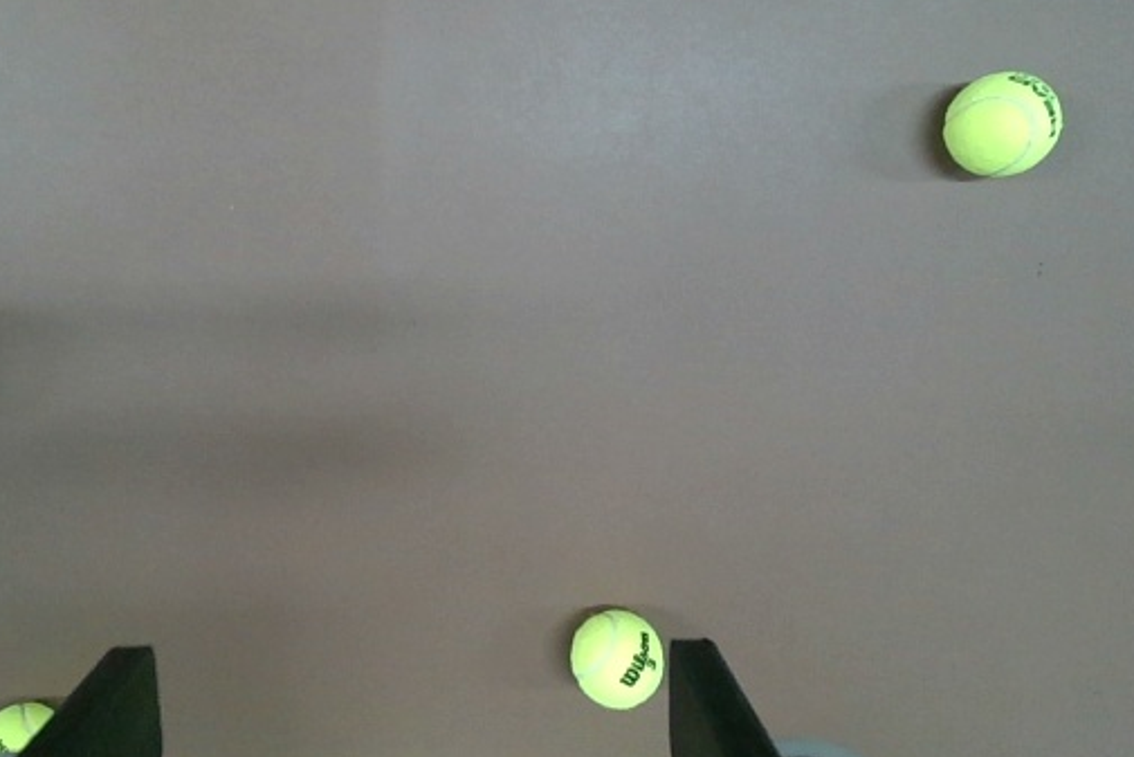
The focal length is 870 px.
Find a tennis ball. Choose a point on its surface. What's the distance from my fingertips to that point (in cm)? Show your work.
Where the fingertips would meet: pixel (415, 654), depth ≈ 16.4 cm
Tennis ball: pixel (1002, 120), depth ≈ 54.7 cm
Forward = object depth - fingertip depth = 54.7 - 16.4 = 38.3 cm
Right of the fingertips ≈ 34.8 cm
Down from the fingertips ≈ -19.8 cm
Straight-line distance = sqrt(forward^2 + right^2 + down^2) = sqrt(38.3^2 + 34.8^2 + (-19.8)^2) = 55.4 cm
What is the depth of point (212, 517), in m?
0.663
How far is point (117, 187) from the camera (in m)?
0.617
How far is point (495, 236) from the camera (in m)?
0.622
